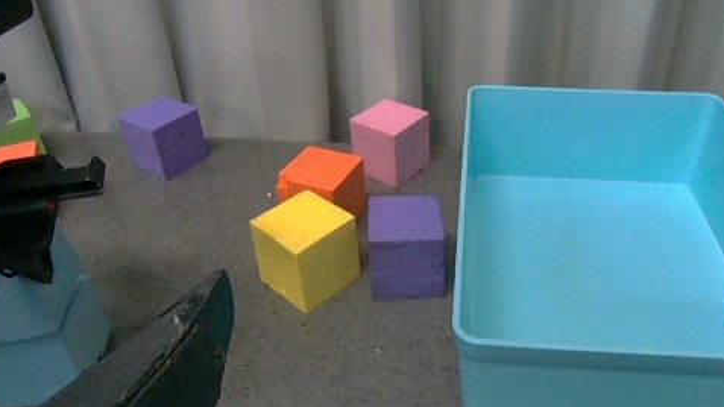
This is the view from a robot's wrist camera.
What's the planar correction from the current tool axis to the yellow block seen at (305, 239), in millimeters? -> 94 mm to the left, 213 mm down
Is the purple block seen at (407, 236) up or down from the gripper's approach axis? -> down
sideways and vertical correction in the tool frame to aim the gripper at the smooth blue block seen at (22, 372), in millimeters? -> 264 mm to the left, 246 mm down
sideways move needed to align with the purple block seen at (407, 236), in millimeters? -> 18 mm to the left
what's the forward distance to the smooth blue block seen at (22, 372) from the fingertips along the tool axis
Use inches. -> 7.3 in
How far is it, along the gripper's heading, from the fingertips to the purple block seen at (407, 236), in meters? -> 0.287 m
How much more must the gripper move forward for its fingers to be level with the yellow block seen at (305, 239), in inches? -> 11.1 in
